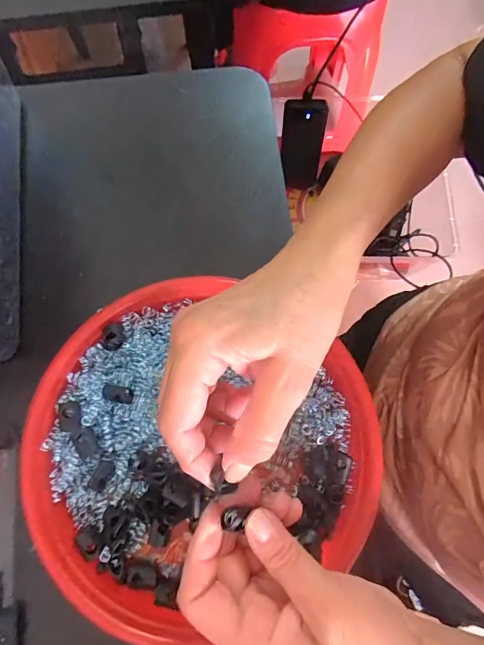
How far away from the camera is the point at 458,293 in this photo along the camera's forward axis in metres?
0.36

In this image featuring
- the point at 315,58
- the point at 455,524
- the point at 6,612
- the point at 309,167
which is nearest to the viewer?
the point at 6,612

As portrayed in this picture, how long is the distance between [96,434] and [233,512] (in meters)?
0.12

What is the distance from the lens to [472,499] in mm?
276

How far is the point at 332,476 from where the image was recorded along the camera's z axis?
0.27 m

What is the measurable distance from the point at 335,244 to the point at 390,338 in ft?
0.78

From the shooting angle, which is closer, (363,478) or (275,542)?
(275,542)

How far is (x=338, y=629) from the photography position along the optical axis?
177 millimetres

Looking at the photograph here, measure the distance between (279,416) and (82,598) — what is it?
189 mm

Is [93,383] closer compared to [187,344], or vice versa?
[187,344]

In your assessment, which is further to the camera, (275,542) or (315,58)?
(315,58)

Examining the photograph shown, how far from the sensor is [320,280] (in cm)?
19.3

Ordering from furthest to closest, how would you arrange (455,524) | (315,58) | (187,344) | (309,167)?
(315,58) → (309,167) → (455,524) → (187,344)

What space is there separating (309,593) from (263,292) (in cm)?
14.5

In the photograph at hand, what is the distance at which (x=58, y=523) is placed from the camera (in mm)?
270

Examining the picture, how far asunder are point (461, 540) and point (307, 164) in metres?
0.64

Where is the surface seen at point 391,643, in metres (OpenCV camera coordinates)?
(0.068, 0.146, 0.181)

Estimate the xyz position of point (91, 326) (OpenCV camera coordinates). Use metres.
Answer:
(-0.111, 0.003, 0.293)

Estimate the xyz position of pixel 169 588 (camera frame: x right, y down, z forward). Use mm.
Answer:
(-50, 181, 270)

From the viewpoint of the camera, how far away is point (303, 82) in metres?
1.36

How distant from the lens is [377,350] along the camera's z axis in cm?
41.5

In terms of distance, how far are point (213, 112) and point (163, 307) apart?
0.667 ft

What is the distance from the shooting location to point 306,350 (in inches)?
7.26
